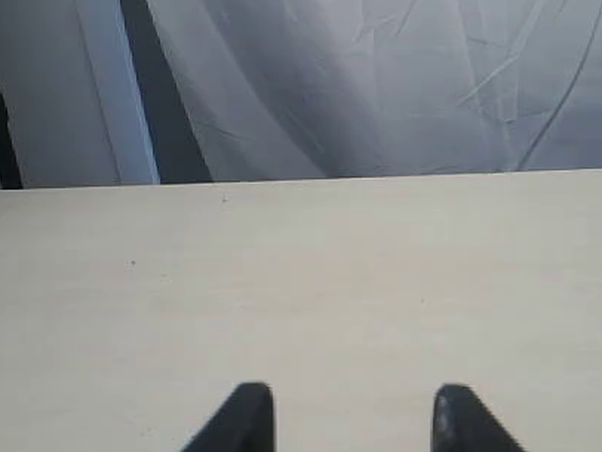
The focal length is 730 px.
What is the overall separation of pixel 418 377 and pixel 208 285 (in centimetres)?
18.6

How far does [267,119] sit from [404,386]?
1.785 feet

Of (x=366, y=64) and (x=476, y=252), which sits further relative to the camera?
(x=366, y=64)

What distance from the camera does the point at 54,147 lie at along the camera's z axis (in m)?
1.013

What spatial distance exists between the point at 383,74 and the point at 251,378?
47.3cm

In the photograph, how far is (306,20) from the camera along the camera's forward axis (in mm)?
807

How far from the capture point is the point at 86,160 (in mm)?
1035

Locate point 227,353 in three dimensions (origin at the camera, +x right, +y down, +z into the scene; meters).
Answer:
(-0.046, 0.080, 0.459)

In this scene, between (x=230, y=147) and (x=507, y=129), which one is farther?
(x=230, y=147)

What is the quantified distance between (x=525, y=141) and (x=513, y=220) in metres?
0.256

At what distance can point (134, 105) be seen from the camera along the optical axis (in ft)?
3.221

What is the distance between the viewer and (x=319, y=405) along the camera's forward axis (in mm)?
405

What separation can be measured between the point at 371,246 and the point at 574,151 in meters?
0.356

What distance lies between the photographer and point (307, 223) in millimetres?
612

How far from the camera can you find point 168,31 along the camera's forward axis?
88.5 cm

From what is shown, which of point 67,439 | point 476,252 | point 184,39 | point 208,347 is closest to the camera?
point 67,439

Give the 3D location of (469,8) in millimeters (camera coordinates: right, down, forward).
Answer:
(174, -225, 752)

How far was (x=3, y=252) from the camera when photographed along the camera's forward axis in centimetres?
62.3

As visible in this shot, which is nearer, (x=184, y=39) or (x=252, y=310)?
(x=252, y=310)

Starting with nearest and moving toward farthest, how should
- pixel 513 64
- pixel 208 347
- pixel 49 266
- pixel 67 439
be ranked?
pixel 67 439 → pixel 208 347 → pixel 49 266 → pixel 513 64

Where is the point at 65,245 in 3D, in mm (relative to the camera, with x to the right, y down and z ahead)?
(-194, 16, 622)

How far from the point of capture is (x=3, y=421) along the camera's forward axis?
42.4 cm

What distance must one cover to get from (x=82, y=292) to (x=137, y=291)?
41mm
